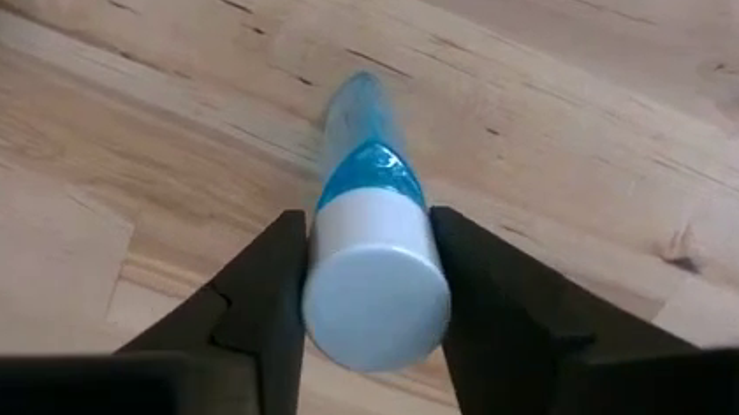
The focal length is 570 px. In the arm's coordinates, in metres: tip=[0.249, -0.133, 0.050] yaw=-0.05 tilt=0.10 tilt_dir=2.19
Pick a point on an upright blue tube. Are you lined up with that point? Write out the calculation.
Upright blue tube: pixel (365, 234)
Where the gripper would land: (374, 228)
Gap right in the image ~ -0.003 m
Gap up in the image ~ 0.011 m
Image right, in the arm's axes = (cos(yaw), sin(yaw)) = (cos(-0.05), sin(-0.05)) = (0.999, -0.050)
Image up, in the arm's axes = (-sin(yaw), cos(yaw)) = (0.050, 0.999)
Move = gap right * image right + gap up * image up = -0.003 * (0.999, -0.050) + 0.011 * (0.050, 0.999) = (-0.002, 0.011) m
New position = tip + move = (0.249, -0.133) + (-0.002, 0.011) = (0.247, -0.122) m
Length of the move = sqrt((-0.002)**2 + 0.011**2) = 0.011 m
Lined up (within 0.02 m)? 0.011 < 0.02, so yes
